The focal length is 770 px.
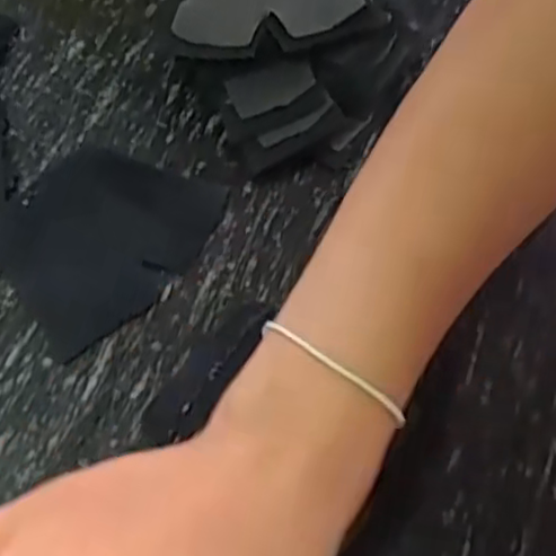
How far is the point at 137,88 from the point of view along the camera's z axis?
0.373 meters

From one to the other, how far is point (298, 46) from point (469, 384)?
165 millimetres

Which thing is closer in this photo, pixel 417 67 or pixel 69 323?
pixel 69 323

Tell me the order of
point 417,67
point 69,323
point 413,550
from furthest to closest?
1. point 417,67
2. point 69,323
3. point 413,550

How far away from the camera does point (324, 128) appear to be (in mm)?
354

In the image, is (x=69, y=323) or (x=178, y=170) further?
(x=178, y=170)

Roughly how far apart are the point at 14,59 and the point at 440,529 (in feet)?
0.965

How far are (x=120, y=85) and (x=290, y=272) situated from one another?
0.132 metres

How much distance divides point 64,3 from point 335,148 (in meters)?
0.169

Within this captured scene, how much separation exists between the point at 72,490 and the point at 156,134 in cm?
19.2

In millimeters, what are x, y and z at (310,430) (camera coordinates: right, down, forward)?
(9, 44, 223)

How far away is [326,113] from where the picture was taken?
0.354 meters

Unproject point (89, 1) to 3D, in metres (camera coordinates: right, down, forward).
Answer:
(-0.100, -0.146, 0.403)

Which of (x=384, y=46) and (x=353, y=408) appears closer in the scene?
(x=353, y=408)

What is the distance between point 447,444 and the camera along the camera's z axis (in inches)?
11.76

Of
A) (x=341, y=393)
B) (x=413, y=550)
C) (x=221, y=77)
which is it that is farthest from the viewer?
(x=221, y=77)

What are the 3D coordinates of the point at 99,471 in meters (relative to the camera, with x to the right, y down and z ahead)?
(-0.053, 0.057, 0.228)

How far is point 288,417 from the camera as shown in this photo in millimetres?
225

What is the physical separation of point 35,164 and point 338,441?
0.208 metres

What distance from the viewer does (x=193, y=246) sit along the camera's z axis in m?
0.335

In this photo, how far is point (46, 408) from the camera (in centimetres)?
29.7

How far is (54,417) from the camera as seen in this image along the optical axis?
29.6cm

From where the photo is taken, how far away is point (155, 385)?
0.992ft
